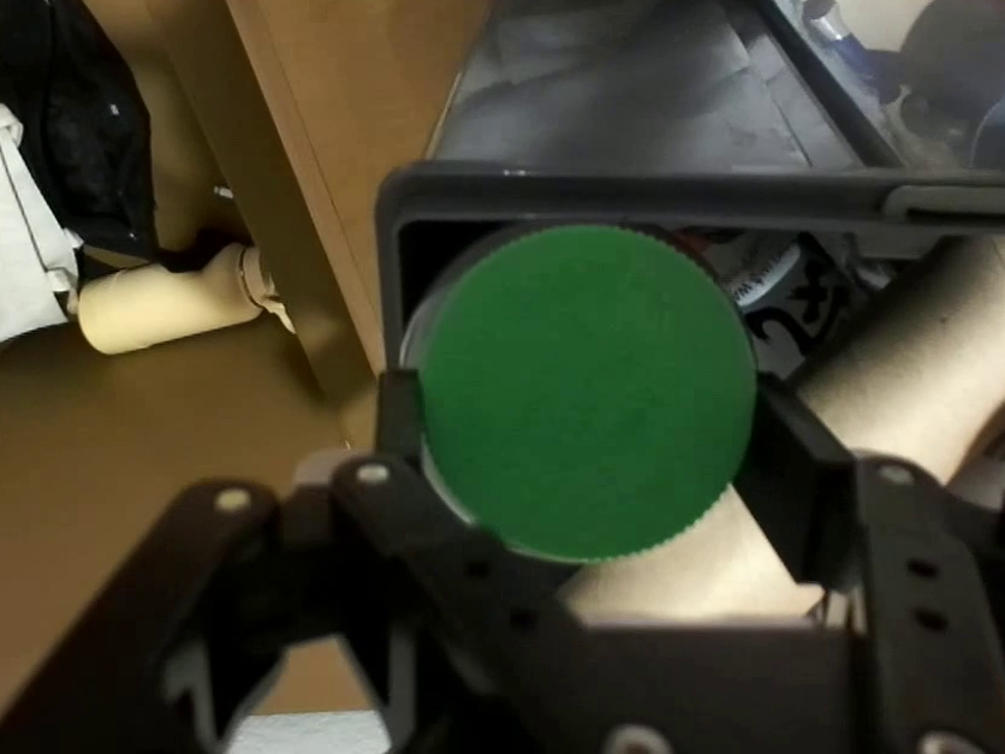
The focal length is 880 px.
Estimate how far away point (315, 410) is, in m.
0.908
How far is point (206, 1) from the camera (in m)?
0.579
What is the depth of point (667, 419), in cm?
15.4
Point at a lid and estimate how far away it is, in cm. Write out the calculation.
Location: (584, 395)
Endpoints: (580, 224), (580, 564)
Size in pixels = 564 − 224 = 340 px
Physical size ≈ 6.0 cm
Depth = focal length × physical size ÷ size in pixels = 880 × 6.0 ÷ 340 = 15.5 cm
